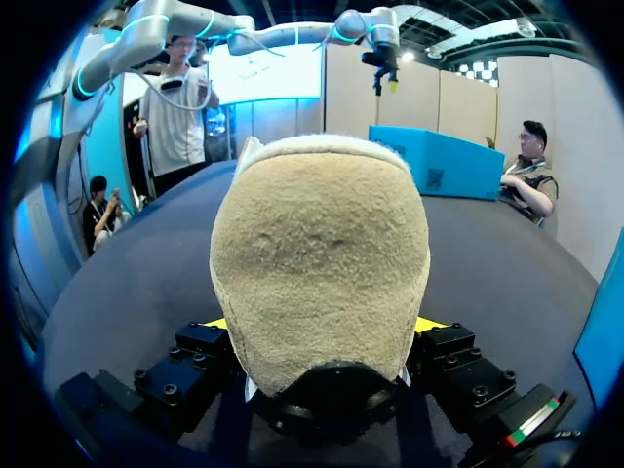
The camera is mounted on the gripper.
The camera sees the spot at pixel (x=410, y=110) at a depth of 1.873 m.
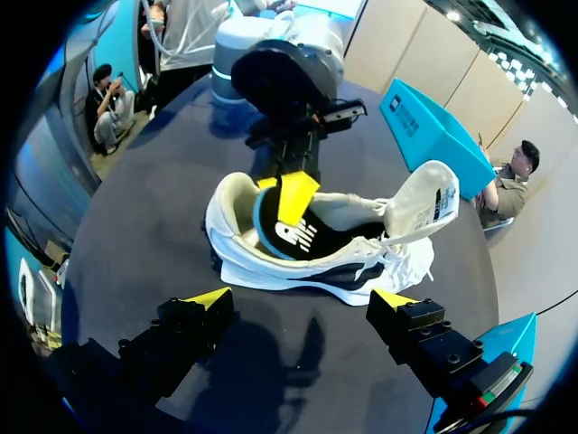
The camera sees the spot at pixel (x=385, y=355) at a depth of 0.189 m.
